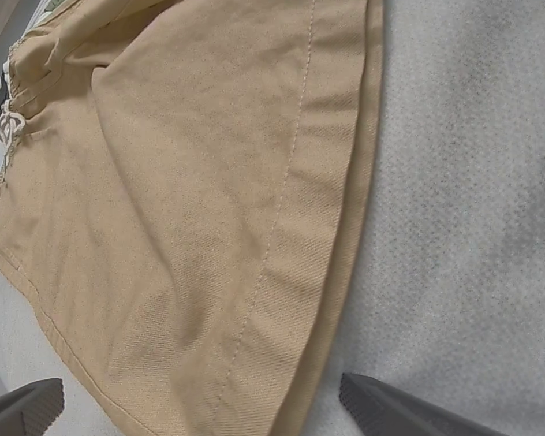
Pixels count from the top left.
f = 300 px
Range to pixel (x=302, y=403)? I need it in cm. 7.6cm.
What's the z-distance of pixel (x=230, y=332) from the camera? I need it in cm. 8.9cm or so.
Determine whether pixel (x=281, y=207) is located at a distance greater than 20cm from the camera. Nope
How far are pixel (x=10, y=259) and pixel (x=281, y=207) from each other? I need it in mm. I'd say 302mm.
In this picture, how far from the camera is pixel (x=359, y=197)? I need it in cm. I'd say 8.3cm.
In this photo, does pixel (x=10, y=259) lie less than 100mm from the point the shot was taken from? Nope
